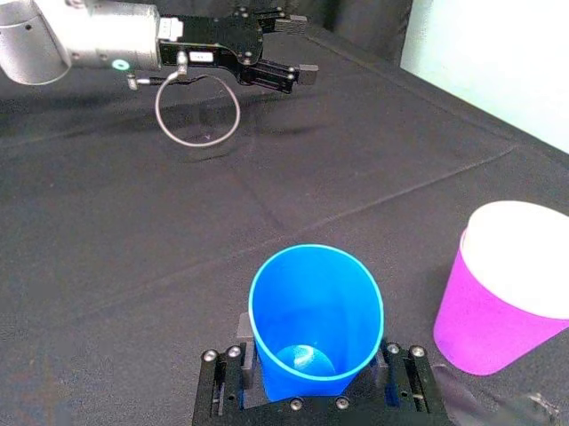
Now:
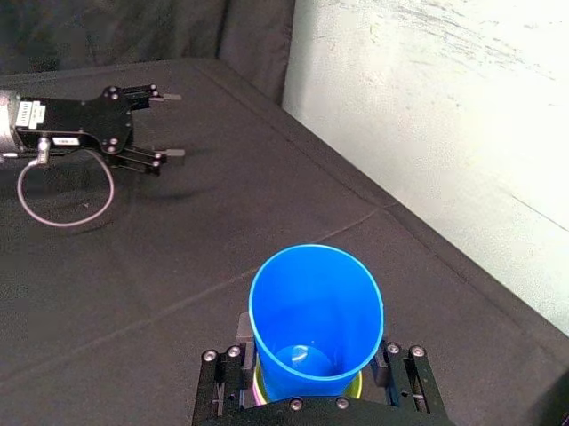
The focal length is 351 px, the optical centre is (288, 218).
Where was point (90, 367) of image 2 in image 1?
[235, 273]
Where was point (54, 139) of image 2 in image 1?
[191, 54]
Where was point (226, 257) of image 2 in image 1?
[358, 184]
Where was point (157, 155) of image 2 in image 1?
[291, 69]
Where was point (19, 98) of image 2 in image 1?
[159, 16]
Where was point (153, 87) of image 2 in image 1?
[279, 9]
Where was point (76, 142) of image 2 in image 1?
[211, 58]
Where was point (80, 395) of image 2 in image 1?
[230, 297]
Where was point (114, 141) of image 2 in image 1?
[249, 54]
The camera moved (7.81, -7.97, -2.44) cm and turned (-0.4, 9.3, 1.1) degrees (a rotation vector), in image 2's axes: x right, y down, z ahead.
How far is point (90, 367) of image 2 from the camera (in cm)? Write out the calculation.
In image 1: (235, 273)
Lens distortion: small
Without the rotation = (235, 273) rotated by (0.4, -9.3, -1.1) degrees = (176, 274)
Parallax in y = 274 - 367 = -93 px
Pixels from centre = 274 - 218 = 56 px
Depth = (focal length · move down - pixels from centre · move ahead) / parallax = (351 · (-7.97) - 56 · (-2.44)) / (-93) = (-2797.47 - (-136.64)) / (-93) = -2660.83 / (-93) = 28.6 cm
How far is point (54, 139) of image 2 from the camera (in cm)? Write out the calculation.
In image 1: (191, 54)
Lens distortion: small
Without the rotation = (191, 54) rotated by (0.4, -9.3, -1.1) degrees = (122, 43)
Parallax in y = 43 - 139 = -96 px
Pixels from centre = 43 - 218 = -175 px
Depth = (focal length · move down - pixels from centre · move ahead) / parallax = (351 · (-7.97) - (-175) · (-2.44)) / (-96) = (-2797.47 - 427) / (-96) = -3224.47 / (-96) = 33.6 cm
